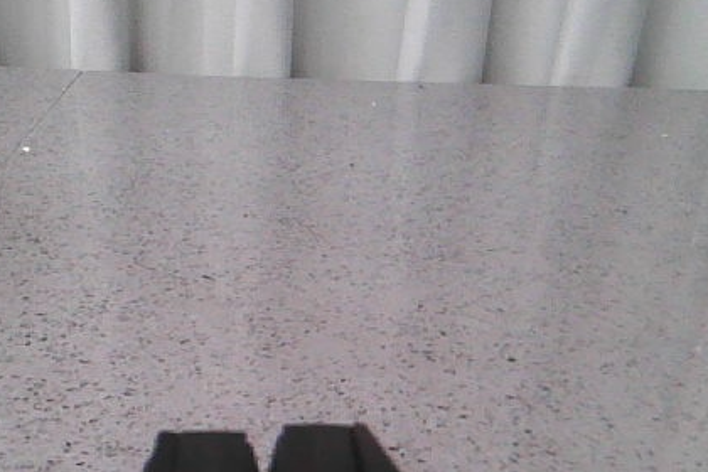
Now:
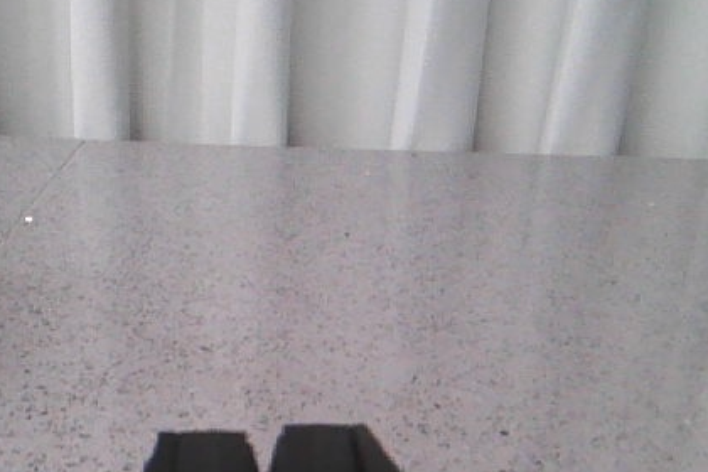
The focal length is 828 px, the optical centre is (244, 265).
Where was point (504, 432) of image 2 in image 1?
[511, 359]
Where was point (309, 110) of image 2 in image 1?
[313, 40]
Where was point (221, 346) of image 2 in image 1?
[223, 275]
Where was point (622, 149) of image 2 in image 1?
[636, 80]
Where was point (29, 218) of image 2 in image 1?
[26, 148]
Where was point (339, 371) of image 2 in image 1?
[344, 299]
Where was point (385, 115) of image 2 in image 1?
[392, 46]
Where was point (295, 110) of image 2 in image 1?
[300, 40]
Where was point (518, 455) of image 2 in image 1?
[525, 382]
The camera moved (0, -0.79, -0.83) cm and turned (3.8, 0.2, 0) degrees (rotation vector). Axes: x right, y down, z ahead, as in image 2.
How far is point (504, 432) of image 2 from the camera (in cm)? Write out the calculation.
Same point in image 1: (511, 359)
Lens distortion: small
With the camera's turn undone = (511, 359) rotated by (-3.8, -0.2, 0) degrees = (510, 415)
Parallax in y = 415 - 432 = -17 px
Pixels from centre = 415 - 265 = 150 px
Depth = (focal length · move down - pixels from centre · move ahead) / parallax = (828 · (-0.79) - 150 · (-0.83)) / (-17) = (-654.12 - (-124.5)) / (-17) = -529.62 / (-17) = 31.2 cm
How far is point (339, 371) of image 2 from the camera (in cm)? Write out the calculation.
Same point in image 1: (344, 299)
Lens distortion: small
With the camera's turn undone = (344, 299) rotated by (-3.8, -0.2, 0) degrees = (342, 354)
Parallax in y = 354 - 371 = -17 px
Pixels from centre = 354 - 265 = 89 px
Depth = (focal length · move down - pixels from centre · move ahead) / parallax = (828 · (-0.79) - 89 · (-0.83)) / (-17) = (-654.12 - (-73.87)) / (-17) = -580.25 / (-17) = 34.1 cm
